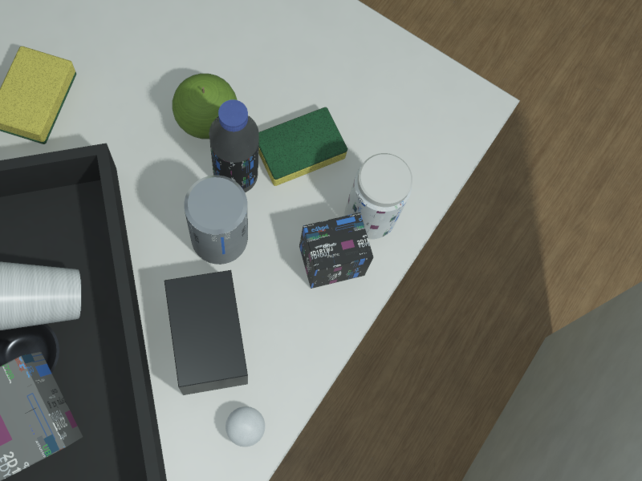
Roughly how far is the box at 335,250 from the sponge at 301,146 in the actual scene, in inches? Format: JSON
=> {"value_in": 6.2}
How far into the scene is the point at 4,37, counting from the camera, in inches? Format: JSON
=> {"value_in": 41.8}
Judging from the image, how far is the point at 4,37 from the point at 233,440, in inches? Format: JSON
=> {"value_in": 22.6}
